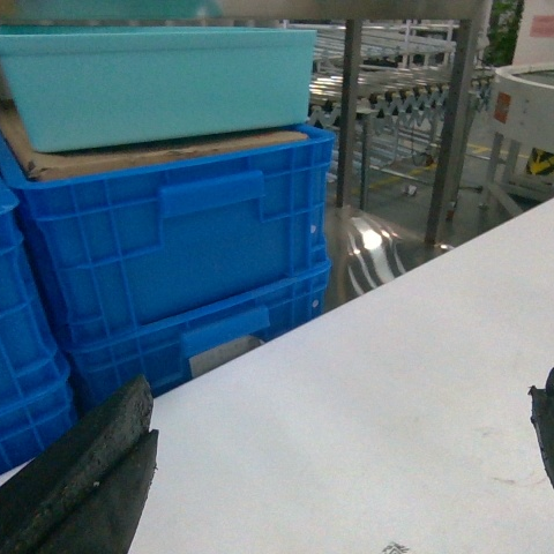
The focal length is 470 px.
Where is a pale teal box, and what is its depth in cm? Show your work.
Pixel: (148, 81)
Endpoints: (9, 88), (308, 90)
Span in the image = √((308 − 9)² + (90 − 88)²) = 299 px
Real span ≈ 29.6 cm
Distance = focal length × real span ÷ span in the image = 470 × 29.6 ÷ 299 = 46.5 cm
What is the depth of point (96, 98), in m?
0.430
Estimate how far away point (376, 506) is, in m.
0.348
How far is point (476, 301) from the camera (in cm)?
60.6
